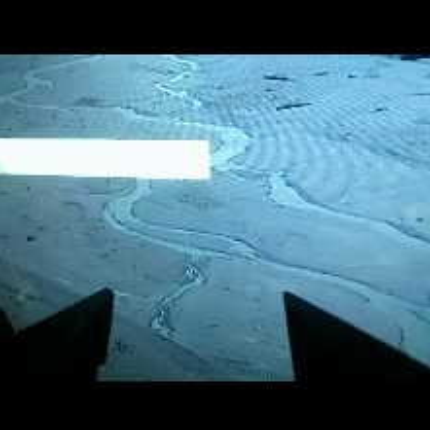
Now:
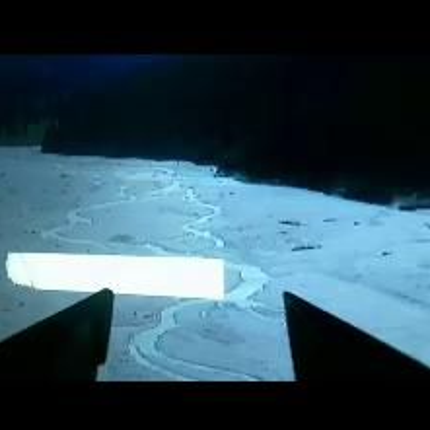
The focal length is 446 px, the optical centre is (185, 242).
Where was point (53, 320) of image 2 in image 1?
on the gripper
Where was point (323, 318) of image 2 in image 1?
on the gripper
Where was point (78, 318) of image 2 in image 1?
on the gripper
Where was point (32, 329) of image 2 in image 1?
on the gripper
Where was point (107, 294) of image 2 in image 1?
on the gripper
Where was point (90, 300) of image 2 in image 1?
on the gripper
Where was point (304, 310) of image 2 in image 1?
on the gripper
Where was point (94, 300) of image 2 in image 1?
on the gripper
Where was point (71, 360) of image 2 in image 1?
on the gripper
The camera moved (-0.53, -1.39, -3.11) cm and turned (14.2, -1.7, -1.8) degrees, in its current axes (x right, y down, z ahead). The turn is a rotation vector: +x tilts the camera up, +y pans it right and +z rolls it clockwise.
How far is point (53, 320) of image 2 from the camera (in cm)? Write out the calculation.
In image 1: it moves with the camera, so can't triangulate
Depth ~ 13.3 cm
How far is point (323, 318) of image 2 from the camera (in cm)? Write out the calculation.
In image 1: it moves with the camera, so can't triangulate
Depth ~ 13.7 cm
